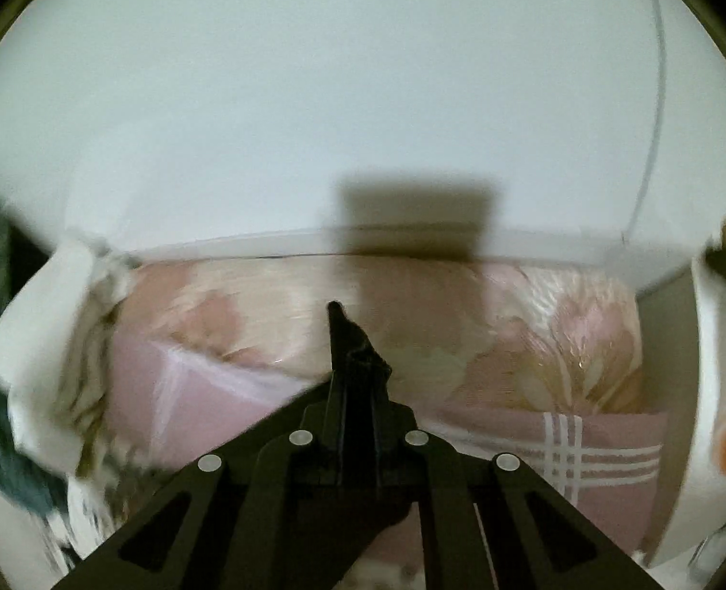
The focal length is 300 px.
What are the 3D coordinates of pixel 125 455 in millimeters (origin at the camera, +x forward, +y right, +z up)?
(184, -224, -150)

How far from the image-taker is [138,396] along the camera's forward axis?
0.654 feet

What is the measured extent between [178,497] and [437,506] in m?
0.06

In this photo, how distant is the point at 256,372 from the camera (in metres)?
0.17

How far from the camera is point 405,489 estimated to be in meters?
0.06

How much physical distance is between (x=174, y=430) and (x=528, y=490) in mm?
226

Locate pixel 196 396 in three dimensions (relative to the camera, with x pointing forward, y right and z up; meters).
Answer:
(0.179, -0.118, -0.071)

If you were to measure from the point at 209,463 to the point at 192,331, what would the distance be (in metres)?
0.17

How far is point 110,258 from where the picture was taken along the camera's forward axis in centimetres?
24.7

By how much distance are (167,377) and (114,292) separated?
5.73 inches

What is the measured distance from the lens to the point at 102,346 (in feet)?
0.75

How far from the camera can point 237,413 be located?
16.5 cm

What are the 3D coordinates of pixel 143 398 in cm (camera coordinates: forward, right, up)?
(19.7, -19.0, -8.8)

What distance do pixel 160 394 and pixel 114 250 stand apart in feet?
0.62

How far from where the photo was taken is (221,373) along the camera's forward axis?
0.18m

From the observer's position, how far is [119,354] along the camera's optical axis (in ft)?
0.74

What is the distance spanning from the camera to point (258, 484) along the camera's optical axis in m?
0.06

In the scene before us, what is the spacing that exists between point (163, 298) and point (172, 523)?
9.30 inches
